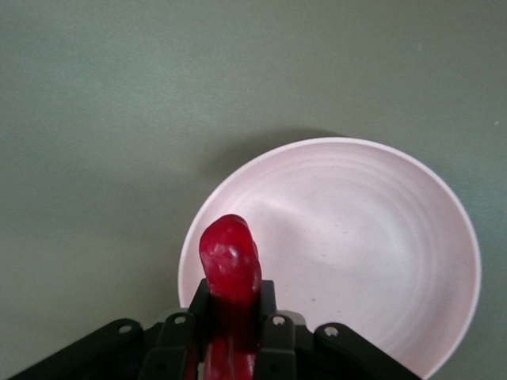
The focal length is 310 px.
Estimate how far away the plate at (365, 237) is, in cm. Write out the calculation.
Real size: about 19.1 cm
Opposite edges: (205, 202), (479, 284)
Size in the image = sqrt((479 - 205)^2 + (284 - 202)^2) = 286 px
Depth = focal length * real size / size in the image = 310 * 19.1 / 286 = 20.7 cm
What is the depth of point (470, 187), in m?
0.219
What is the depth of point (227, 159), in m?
0.217
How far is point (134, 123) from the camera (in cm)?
21.3
